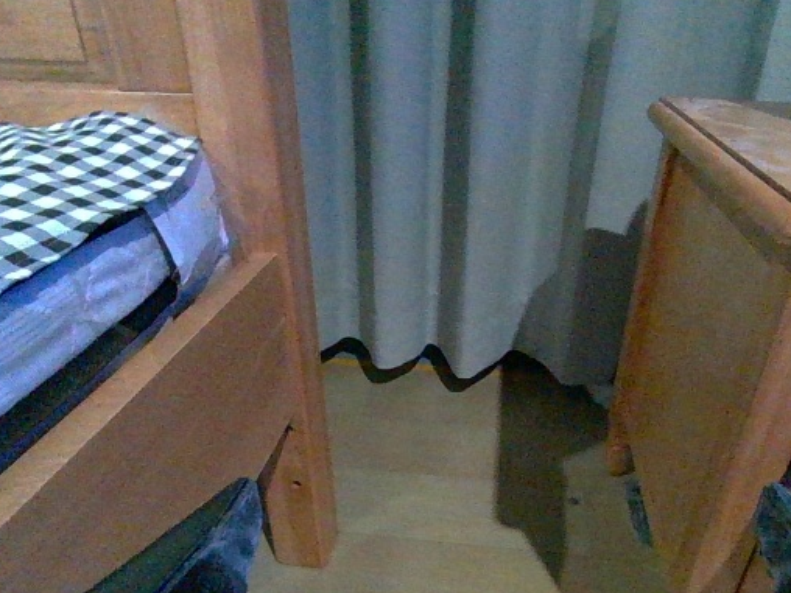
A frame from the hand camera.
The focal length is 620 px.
The off-center distance of the black-and-white checked cover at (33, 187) from the gripper centerline is 23.9 centimeters left.
In camera coordinates, the black-and-white checked cover has a depth of 34.1 centimeters.
